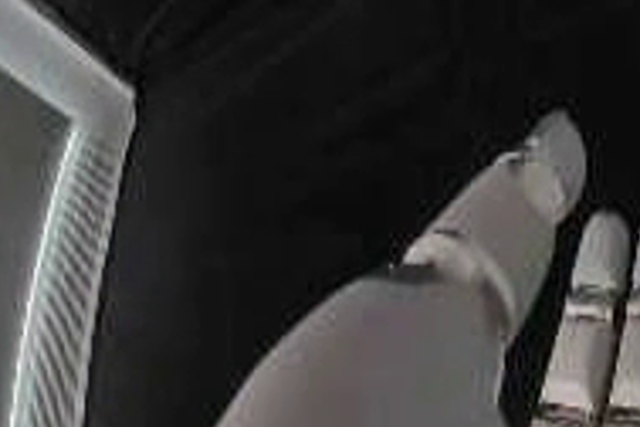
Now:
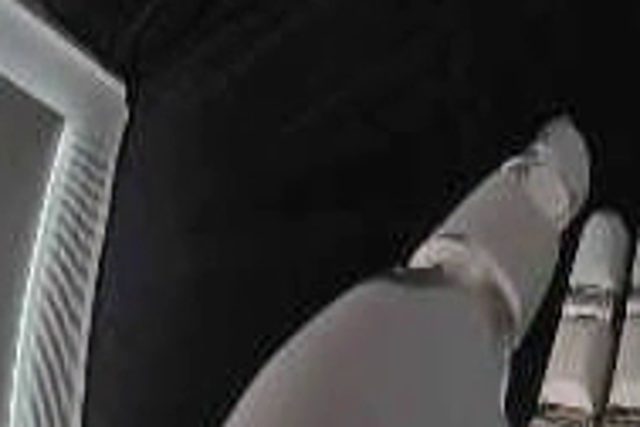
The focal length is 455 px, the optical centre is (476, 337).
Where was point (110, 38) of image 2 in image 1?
[119, 43]
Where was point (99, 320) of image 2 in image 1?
[103, 325]
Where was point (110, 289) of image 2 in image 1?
[112, 295]
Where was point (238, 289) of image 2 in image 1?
[243, 301]
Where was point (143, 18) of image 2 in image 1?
[153, 24]
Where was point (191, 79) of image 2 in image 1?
[199, 87]
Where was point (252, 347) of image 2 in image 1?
[256, 360]
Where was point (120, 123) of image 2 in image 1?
[127, 128]
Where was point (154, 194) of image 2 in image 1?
[160, 201]
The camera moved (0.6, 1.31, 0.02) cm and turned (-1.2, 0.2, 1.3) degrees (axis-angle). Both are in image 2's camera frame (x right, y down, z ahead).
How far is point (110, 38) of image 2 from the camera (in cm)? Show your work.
Same point in image 1: (119, 43)
Lens distortion: too large to triangulate
Depth by eye ≈ 115.6 cm
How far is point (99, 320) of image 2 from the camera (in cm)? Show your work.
Same point in image 1: (103, 325)
Lens distortion: too large to triangulate
Depth by eye ≈ 117.2 cm
